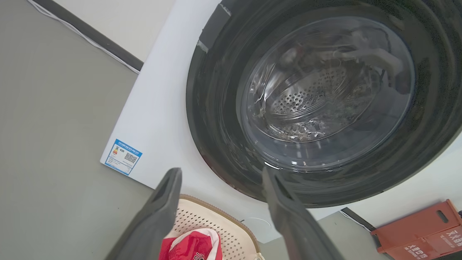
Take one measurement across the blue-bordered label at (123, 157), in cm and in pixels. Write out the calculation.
True span ≈ 6.7 cm
Endpoints: (110, 151), (135, 163)
Span in pixels = √((135 - 110)² + (163 - 151)²) = 28 px
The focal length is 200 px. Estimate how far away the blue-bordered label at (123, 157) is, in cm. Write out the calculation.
Distance = focal length · true span / span in pixels = 200 · 6.7 / 28 = 47.9 cm
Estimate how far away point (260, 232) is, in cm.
67.7
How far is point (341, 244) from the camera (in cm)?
106.5
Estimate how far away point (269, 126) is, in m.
0.449
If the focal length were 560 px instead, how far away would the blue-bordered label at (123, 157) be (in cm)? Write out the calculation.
Distance = focal length · true span / span in pixels = 560 · 6.7 / 28 = 134.0 cm
